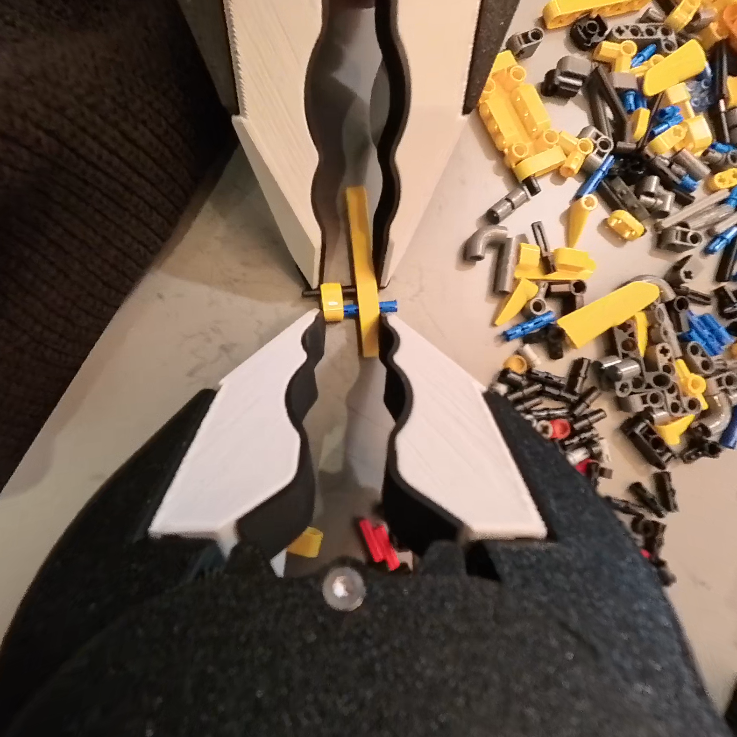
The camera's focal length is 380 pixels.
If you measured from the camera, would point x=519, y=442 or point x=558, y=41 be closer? Point x=519, y=442
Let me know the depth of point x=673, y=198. 0.173m
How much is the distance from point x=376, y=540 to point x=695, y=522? 0.139m
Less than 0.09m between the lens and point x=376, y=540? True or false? False
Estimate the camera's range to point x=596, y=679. 0.047m
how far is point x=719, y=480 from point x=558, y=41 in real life 0.216m
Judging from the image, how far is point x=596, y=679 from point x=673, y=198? 0.202m
